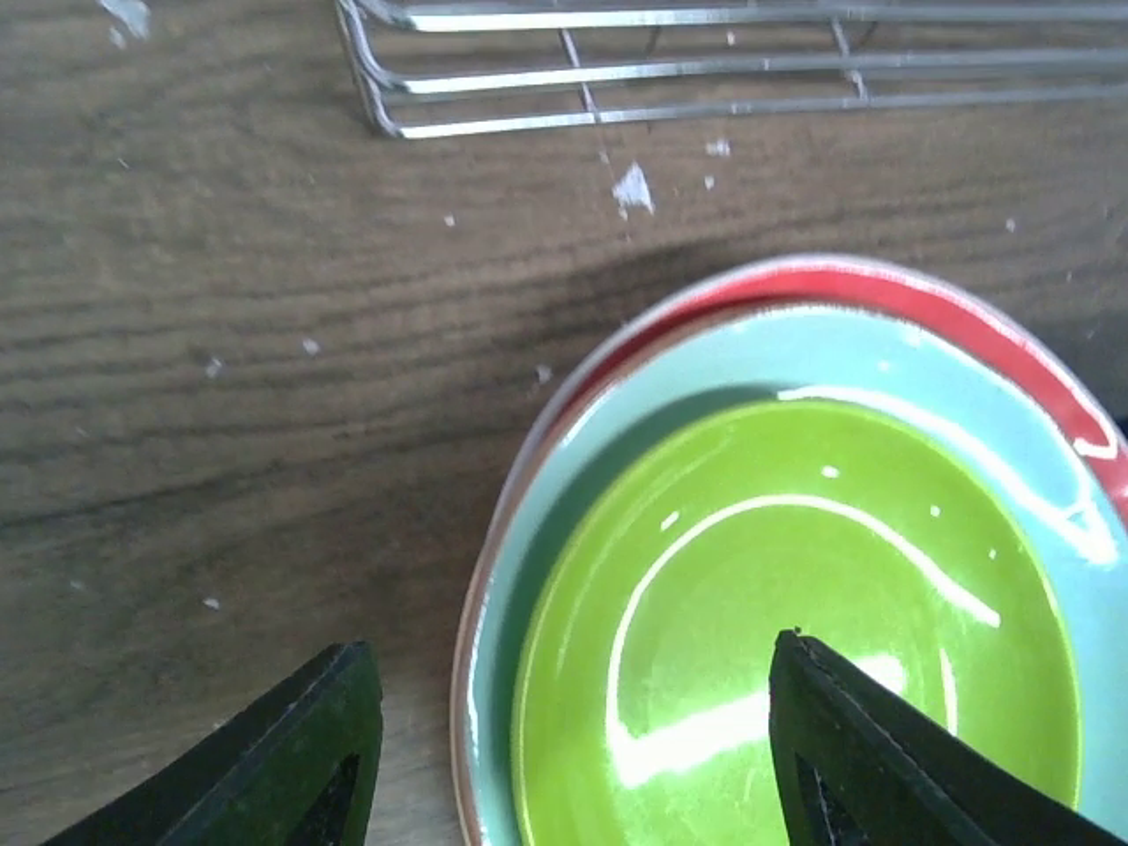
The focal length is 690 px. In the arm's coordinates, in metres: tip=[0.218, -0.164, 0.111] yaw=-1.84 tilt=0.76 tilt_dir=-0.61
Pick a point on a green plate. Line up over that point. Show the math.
Green plate: pixel (813, 515)
Spot straight below the gripper: (497, 660)
Error right in the picture ≈ 0.083 m
Error up in the picture ≈ 0.034 m
Picture right, in the arm's axes = (cos(yaw), sin(yaw)) = (cos(-1.84), sin(-1.84)) = (-0.266, -0.964)
Picture up, in the arm's axes = (-sin(yaw), cos(yaw)) = (0.964, -0.266)
Move = error right · picture right + error up · picture up = 0.083 · (-0.266, -0.964) + 0.034 · (0.964, -0.266) = (0.011, -0.089) m
Goal = tip + move = (0.218, -0.164) + (0.011, -0.089) = (0.229, -0.253) m
Distance to move = √(0.011² + (-0.089)²) = 0.090 m
Lined up before the move (within 0.02 m)? 0.090 ≥ 0.02, so no
